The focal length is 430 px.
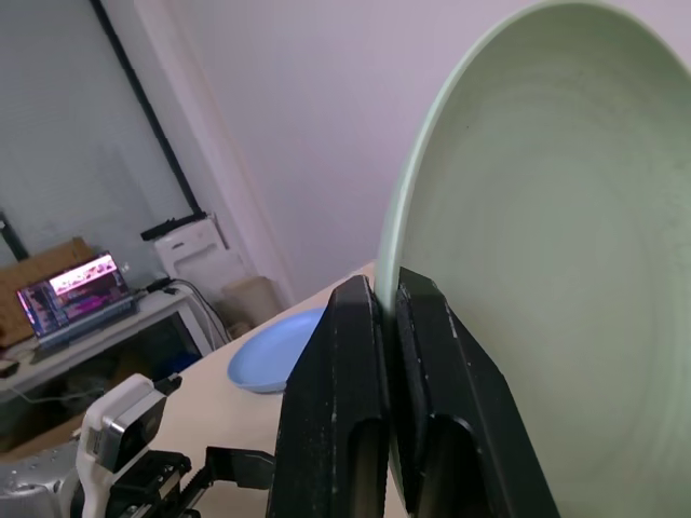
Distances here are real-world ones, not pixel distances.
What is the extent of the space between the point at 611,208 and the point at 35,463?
37.0cm

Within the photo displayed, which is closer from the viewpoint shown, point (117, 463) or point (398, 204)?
point (398, 204)

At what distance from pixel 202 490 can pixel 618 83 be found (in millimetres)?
331

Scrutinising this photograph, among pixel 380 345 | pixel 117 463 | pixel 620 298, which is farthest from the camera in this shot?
pixel 117 463

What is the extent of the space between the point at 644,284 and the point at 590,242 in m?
0.034

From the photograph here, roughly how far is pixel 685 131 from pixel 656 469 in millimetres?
119

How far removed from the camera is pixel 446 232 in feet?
0.378

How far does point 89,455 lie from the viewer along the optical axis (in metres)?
0.245

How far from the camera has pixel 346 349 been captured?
0.067m

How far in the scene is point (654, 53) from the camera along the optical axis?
13.8 cm

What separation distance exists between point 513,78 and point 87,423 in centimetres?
27.0

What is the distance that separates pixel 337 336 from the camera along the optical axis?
0.226 feet

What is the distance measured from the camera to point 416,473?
64 millimetres

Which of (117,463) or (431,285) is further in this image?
(117,463)

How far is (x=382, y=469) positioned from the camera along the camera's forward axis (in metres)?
0.060

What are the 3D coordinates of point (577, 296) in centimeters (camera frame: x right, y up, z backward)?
(8.0, -1.3, -14.2)

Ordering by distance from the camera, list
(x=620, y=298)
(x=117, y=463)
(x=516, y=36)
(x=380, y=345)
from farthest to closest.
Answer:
1. (x=117, y=463)
2. (x=620, y=298)
3. (x=516, y=36)
4. (x=380, y=345)

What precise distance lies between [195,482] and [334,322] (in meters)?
0.284

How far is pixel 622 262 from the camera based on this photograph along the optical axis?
0.154 m

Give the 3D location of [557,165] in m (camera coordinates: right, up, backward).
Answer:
(0.072, 0.031, -0.139)

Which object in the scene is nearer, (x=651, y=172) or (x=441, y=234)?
(x=441, y=234)

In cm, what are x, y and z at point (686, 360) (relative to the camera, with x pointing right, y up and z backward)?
(12.8, -3.8, -15.6)

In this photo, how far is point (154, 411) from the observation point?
0.868ft
